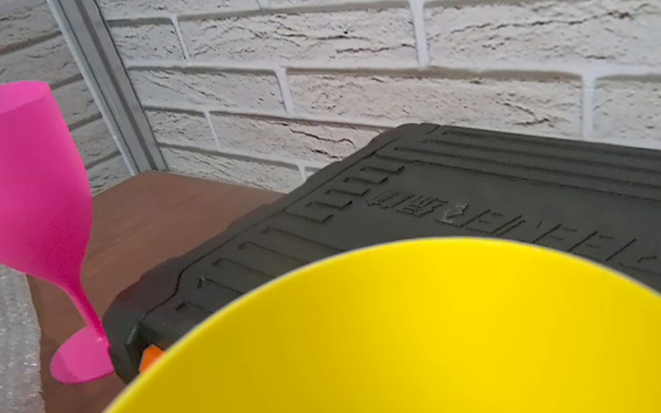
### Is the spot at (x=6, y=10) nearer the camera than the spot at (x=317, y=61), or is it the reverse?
the spot at (x=317, y=61)

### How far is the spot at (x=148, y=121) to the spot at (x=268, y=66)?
290 mm

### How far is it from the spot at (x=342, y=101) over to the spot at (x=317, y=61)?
40 mm

